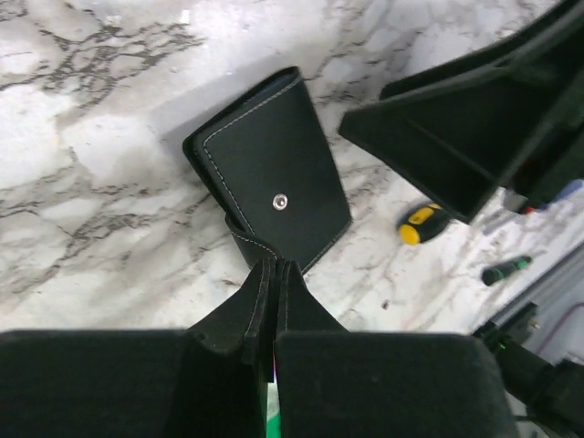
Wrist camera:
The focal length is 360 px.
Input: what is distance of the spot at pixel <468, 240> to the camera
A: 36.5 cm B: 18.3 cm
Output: A
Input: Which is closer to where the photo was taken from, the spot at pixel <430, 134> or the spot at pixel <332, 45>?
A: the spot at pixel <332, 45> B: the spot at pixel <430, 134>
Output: B
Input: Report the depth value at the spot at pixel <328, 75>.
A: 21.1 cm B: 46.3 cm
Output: A
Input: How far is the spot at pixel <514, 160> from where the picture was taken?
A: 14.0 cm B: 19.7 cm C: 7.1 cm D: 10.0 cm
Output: A
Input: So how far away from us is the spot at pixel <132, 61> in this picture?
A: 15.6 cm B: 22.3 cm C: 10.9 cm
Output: A
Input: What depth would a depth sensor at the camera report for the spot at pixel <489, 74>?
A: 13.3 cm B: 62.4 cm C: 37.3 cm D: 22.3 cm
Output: A
